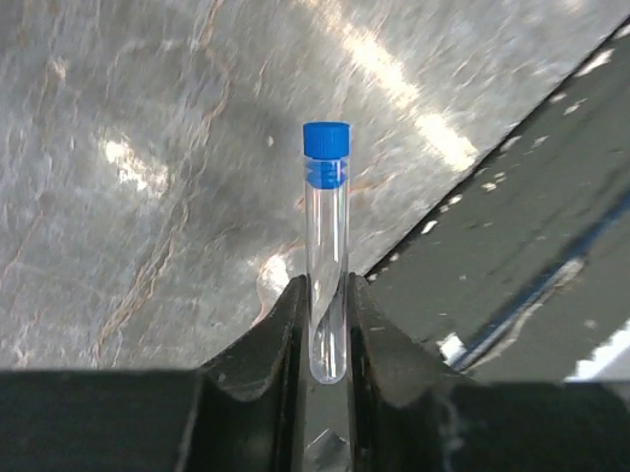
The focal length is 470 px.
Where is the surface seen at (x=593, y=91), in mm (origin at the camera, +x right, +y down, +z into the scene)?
(106, -55, 174)

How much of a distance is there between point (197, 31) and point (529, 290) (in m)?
0.165

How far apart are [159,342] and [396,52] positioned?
136 mm

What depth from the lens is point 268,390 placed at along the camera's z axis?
6.4 centimetres

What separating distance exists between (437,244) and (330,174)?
0.079m

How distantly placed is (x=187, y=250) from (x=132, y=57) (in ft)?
0.216

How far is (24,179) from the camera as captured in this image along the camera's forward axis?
153 millimetres

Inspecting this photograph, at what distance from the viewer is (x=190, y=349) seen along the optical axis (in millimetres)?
186

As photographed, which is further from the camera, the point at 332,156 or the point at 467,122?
the point at 467,122

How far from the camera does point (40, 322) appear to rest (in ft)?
0.562

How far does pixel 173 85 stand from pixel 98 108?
2.4 centimetres

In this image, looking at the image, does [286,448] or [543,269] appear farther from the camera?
[543,269]

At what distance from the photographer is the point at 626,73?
0.173 m

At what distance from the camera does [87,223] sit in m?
0.162

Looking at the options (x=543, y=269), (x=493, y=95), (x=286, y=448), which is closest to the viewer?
(x=286, y=448)

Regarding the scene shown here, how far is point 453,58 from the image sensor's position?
0.162 m

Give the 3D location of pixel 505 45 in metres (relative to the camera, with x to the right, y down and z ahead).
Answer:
(0.067, -0.068, 0.163)

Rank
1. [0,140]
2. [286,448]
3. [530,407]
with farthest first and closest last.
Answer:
1. [0,140]
2. [286,448]
3. [530,407]

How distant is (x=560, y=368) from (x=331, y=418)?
0.112 meters

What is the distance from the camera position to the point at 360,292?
0.417 feet

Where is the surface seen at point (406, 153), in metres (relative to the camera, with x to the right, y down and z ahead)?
(0.033, -0.030, 0.172)

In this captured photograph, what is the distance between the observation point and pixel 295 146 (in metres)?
0.164

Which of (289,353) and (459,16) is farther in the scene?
(459,16)
